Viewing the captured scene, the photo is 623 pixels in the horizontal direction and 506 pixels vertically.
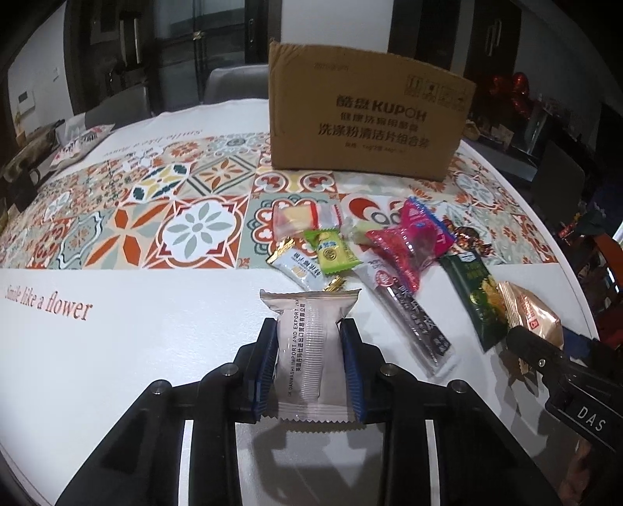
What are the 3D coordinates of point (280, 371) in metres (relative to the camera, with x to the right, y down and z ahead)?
(-0.013, 0.048, 0.099)

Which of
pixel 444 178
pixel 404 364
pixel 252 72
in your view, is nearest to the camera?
pixel 404 364

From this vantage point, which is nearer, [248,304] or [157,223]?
[248,304]

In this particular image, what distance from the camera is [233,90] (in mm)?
536

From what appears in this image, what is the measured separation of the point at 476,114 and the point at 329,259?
273.4 cm

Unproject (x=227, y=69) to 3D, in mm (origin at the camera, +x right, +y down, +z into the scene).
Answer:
(-241, -581, 505)

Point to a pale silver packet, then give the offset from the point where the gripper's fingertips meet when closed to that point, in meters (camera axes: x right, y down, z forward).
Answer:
[308,346], offset (0.000, 0.002, -0.028)

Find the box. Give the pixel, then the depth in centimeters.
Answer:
(366, 113), 20.8 centimeters

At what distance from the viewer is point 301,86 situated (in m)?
0.183

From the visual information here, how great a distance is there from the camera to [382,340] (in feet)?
0.479

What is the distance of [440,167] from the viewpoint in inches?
10.32

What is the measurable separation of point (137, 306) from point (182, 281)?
44 millimetres

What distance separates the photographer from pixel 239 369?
74mm

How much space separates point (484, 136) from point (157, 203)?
2551 mm

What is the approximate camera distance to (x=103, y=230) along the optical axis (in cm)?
19.9

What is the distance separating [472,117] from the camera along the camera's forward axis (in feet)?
5.458

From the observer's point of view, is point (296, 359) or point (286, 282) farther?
point (286, 282)

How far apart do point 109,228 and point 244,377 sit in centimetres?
25.4

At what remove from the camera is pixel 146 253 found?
181 millimetres
